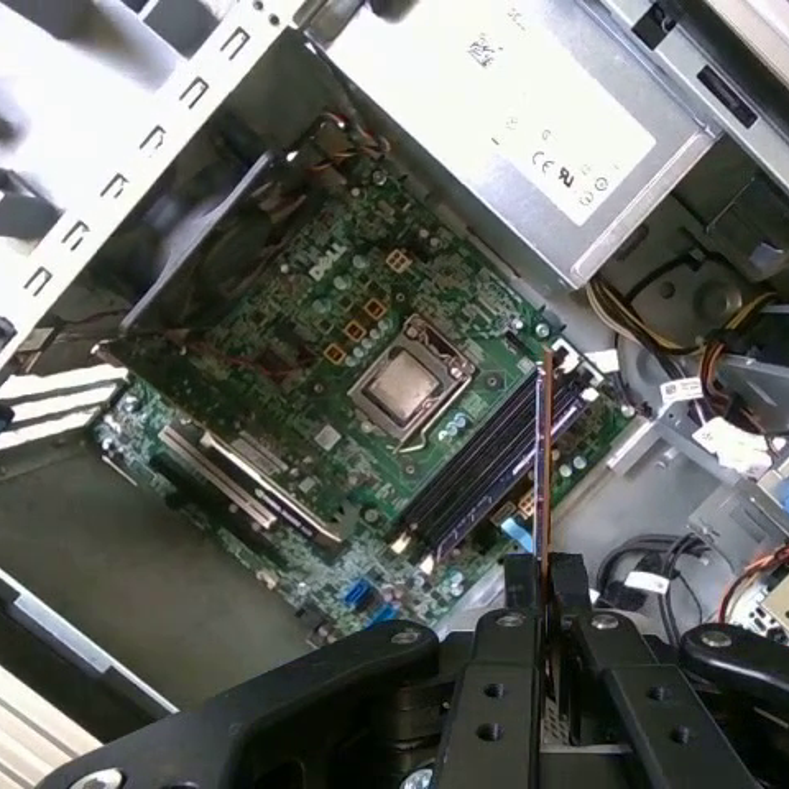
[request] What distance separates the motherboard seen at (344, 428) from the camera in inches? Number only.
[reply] 15.8
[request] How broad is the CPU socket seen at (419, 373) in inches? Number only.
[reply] 2.6
